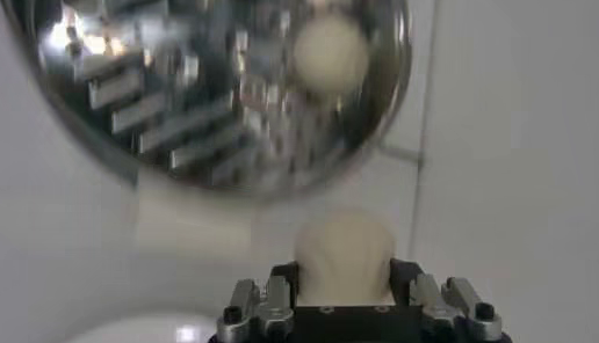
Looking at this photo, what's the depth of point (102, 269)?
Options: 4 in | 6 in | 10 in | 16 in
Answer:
16 in
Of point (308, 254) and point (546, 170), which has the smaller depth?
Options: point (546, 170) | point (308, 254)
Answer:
point (308, 254)
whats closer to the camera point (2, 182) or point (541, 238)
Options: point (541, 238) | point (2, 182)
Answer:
point (2, 182)
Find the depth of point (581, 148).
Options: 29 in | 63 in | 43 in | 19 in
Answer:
29 in
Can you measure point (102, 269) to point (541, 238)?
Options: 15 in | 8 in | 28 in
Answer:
28 in
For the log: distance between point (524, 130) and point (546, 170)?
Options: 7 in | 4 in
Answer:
4 in
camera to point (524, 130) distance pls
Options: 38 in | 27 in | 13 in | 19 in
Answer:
27 in
